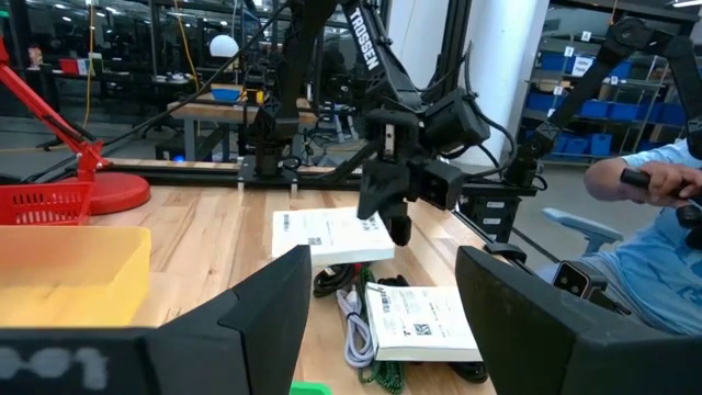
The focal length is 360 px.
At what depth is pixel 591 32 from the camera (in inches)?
164.73

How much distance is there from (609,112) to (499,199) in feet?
15.29

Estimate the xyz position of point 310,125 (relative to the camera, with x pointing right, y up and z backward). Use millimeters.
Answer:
(-240, 425, -2005)

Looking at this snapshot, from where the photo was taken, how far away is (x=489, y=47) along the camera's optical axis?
3.65 metres

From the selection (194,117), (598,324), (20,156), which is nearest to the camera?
(598,324)

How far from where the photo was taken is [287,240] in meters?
0.42

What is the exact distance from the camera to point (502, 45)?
11.838ft

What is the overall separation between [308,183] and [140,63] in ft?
12.34

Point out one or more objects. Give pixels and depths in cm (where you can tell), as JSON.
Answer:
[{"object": "box", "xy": [330, 235]}, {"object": "table", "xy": [210, 235], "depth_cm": 52.7}]

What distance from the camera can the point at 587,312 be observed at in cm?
6.4

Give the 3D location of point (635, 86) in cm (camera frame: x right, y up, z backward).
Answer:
(346.7, 141.1, -431.4)

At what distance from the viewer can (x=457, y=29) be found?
70.8 centimetres

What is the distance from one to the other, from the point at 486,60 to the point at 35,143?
471.5 centimetres

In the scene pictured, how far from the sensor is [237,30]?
313.4cm

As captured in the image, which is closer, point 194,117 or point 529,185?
point 529,185

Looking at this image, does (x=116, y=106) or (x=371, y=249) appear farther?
(x=116, y=106)

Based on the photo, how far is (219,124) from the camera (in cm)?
271.4

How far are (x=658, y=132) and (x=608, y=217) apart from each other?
233.1 centimetres
